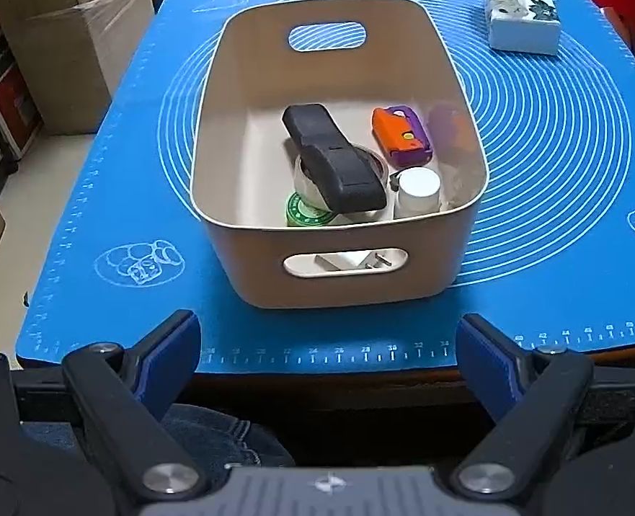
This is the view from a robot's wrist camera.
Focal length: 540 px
From where this photo was taken, how far away is the orange-purple box located at (403, 137), in inches? Format: JSON -> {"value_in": 19.8}
The blue ruled mat located at (583, 184) is less than 29 in from camera, true? Format: JSON -> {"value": true}
Taking depth into account, what's the distance between the black case located at (334, 158) and the point at (410, 360), in inches? Format: JSON -> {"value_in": 6.8}
How far away does the point at (410, 360) sit from the point where this was shot, in inches? Format: JSON -> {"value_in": 15.5}
Which one's nearer, the point at (120, 428) or the black case located at (334, 158)? Format: JSON -> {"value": "point at (120, 428)"}
Tell me the distance from the viewpoint to the white cap located at (419, 189). Use inches. Format: JSON -> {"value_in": 16.1}
